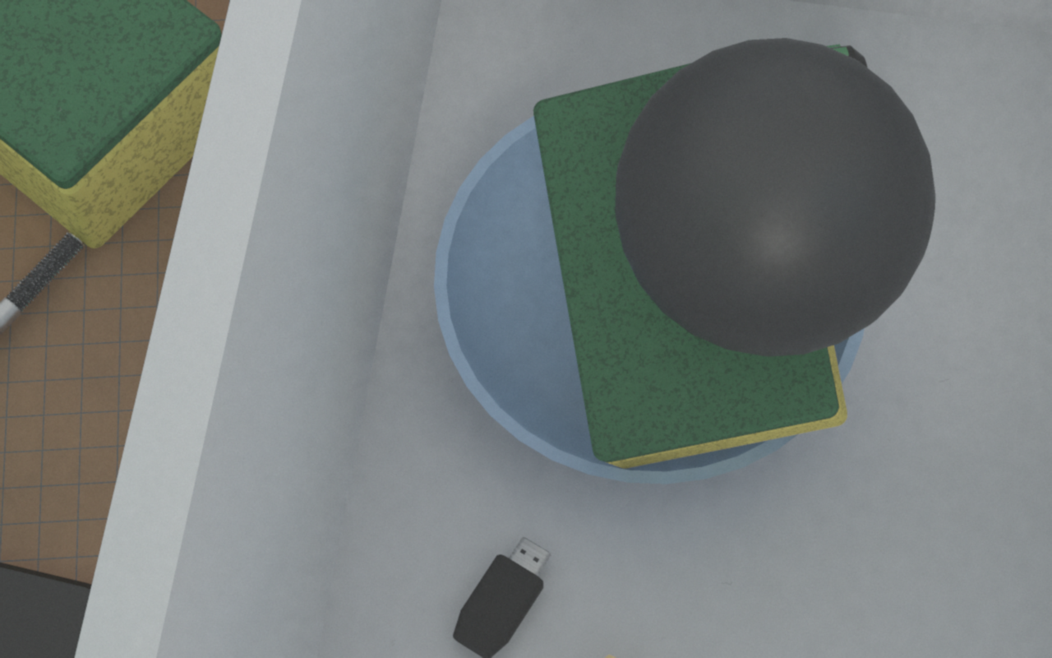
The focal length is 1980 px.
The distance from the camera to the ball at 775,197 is 376 millimeters.
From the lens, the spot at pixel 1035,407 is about 492 millimeters away.
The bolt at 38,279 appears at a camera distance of 503 millimeters.
